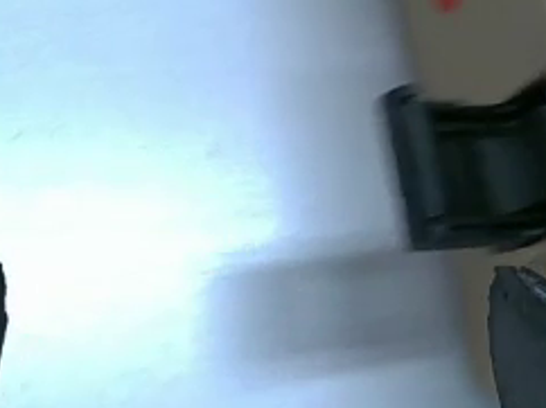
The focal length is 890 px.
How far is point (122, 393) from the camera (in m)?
0.375
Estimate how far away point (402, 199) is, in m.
0.276
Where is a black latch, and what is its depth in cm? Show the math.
Location: (508, 174)
Endpoints: (495, 105), (523, 246)
Span in pixels = sqrt((523 - 495)**2 + (246 - 105)**2) = 144 px
Real span ~ 4.9 cm
Distance = focal length * real span / span in pixels = 890 * 4.9 / 144 = 30.3 cm
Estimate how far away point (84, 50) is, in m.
0.413
